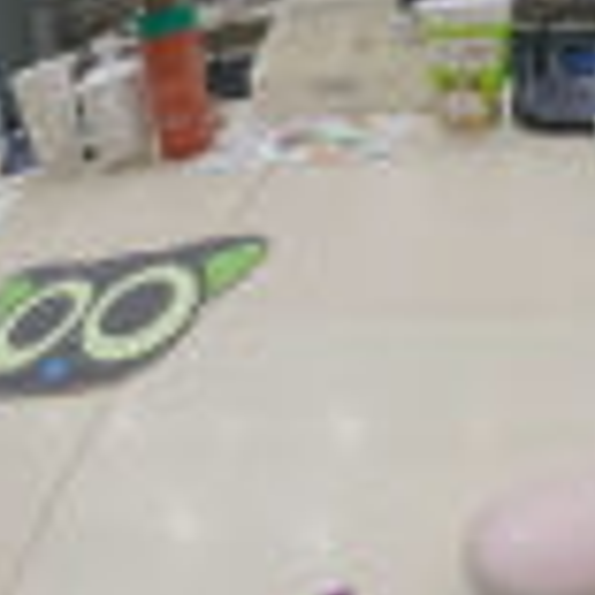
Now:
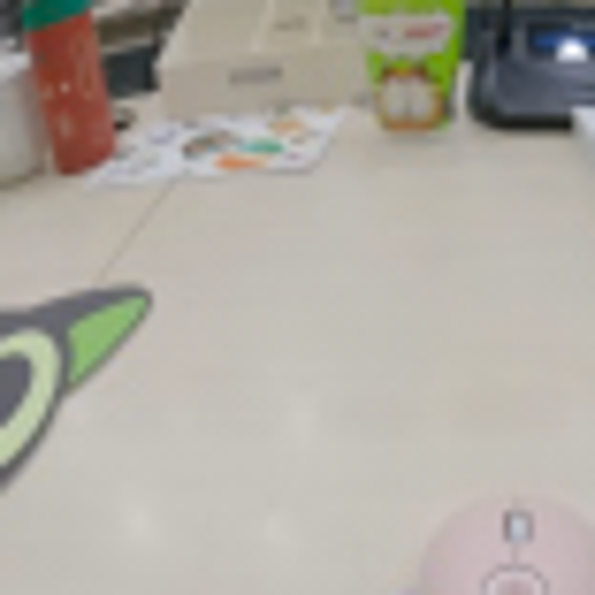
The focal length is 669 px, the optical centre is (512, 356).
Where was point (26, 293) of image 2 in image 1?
[157, 240]
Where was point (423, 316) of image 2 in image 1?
[479, 253]
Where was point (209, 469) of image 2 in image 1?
[327, 341]
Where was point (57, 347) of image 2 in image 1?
[193, 273]
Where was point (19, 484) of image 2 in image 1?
[167, 362]
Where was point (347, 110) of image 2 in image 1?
[413, 117]
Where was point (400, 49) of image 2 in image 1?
[459, 65]
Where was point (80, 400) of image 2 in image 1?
[216, 308]
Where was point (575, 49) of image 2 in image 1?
out of view
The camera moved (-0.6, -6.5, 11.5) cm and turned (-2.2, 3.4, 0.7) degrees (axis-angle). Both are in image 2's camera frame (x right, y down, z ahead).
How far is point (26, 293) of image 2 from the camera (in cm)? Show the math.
Match in image 1: (157, 240)
Lens distortion: too large to triangulate
Depth ~ 33.7 cm
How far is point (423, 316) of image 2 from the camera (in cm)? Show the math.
Match in image 1: (479, 253)
Lens distortion: small
With the camera's turn undone = (479, 253) rotated by (2.2, -3.4, -0.7) degrees = (437, 227)
Shift in y = 227 - 316 = -89 px
Pixels from centre = 227 - 356 = -129 px
Depth = (focal length * move down - pixels from centre * move ahead) / shift = (669 * (-6.5) - (-129) * 11.5) / (-89) = (-4348.5 - (-1483.5)) / (-89) = -2865 / (-89) = 32.2 cm
